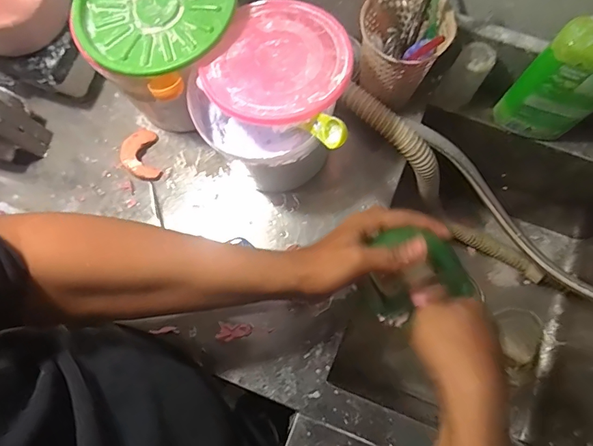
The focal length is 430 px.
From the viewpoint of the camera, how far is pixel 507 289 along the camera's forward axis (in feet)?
2.749

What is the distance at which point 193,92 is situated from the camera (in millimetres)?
477

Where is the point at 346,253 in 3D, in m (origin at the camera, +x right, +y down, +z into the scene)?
(0.045, 0.027, 0.389)

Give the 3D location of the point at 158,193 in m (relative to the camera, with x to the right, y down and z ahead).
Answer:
(-0.190, -0.040, 0.595)

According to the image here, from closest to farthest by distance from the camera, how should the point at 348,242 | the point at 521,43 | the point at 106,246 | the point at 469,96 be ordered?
the point at 106,246, the point at 348,242, the point at 521,43, the point at 469,96

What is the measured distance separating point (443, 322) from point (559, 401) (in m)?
0.590

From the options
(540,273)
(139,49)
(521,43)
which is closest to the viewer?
(139,49)

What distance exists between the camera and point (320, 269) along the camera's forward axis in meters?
0.392

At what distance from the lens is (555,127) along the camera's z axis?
0.541m

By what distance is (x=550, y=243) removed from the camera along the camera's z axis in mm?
840

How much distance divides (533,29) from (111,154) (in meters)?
0.570

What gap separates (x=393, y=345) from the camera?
79.3 centimetres

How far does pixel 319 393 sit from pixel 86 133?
477 mm

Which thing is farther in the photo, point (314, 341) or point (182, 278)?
point (314, 341)

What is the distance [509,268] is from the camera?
2.732 feet

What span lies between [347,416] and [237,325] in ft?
0.574

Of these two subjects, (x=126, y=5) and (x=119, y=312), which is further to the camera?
(x=126, y=5)

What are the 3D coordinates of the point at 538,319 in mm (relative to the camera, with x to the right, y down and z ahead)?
(453, 181, 808)

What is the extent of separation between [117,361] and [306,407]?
24.8 cm

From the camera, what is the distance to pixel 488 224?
2.790 feet

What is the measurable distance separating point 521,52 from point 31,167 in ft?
2.193

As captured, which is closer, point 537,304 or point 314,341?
point 314,341

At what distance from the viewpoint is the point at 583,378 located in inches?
30.01
